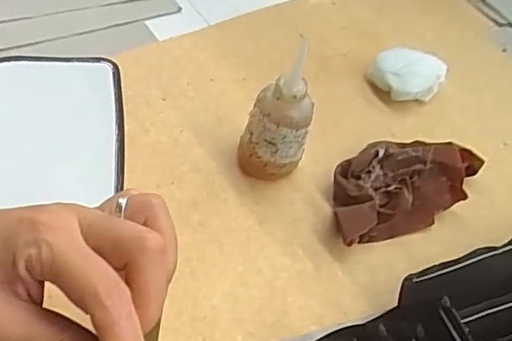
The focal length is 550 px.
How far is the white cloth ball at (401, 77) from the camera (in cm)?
66.9
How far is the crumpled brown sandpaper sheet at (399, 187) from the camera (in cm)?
56.8
